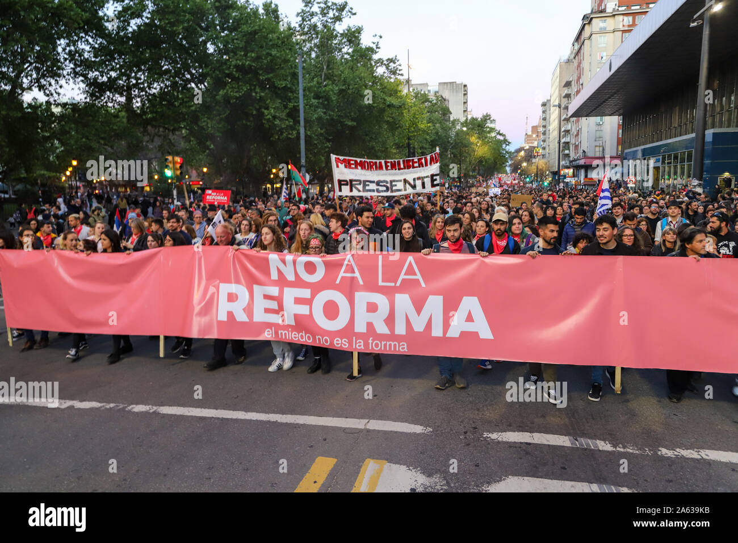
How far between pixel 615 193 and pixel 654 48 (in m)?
13.0

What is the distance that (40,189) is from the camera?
43500 mm

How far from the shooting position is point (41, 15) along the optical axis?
19734 mm

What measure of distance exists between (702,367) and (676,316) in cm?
54

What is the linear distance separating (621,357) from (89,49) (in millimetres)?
29183

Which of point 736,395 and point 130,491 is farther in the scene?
point 736,395

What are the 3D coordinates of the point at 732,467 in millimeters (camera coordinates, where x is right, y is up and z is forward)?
(2794, -1507, 4289)

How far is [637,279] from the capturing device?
5.64m

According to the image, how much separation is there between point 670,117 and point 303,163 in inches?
1358

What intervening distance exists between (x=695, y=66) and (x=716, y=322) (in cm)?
4033

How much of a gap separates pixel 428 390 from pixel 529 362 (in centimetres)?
112

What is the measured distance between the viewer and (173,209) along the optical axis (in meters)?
19.4

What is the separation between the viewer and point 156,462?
4473mm

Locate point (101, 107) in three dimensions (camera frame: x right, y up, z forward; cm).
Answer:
(-1271, 782, 2656)

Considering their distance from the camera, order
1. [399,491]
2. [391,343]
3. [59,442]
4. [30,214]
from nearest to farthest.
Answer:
[399,491], [59,442], [391,343], [30,214]

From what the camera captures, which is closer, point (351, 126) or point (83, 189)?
point (351, 126)

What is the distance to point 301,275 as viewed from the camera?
6.64 m

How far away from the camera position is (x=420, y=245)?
24.9 ft

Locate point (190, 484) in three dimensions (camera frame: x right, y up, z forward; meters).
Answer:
(-1.31, -1.56, 4.09)

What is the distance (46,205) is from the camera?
30578 millimetres

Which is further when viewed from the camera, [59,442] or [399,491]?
[59,442]

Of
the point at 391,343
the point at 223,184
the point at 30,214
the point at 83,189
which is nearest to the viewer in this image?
the point at 391,343

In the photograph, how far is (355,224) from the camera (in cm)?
970
